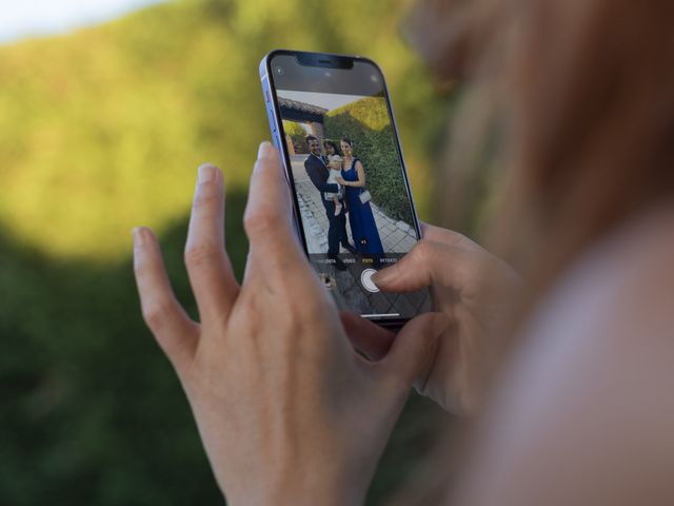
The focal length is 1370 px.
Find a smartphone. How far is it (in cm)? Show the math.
Location: (344, 176)
Endpoints: (309, 54), (389, 326)
Size in pixels = sqrt((389 - 309)^2 + (326 - 54)^2) = 284 px
True size: about 14.5 cm
Distance from the camera = focal length * true size / size in pixels = 1370 * 14.5 / 284 = 69.9 cm
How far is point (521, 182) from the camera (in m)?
0.434
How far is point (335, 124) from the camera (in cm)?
71.5
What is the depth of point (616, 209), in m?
0.415
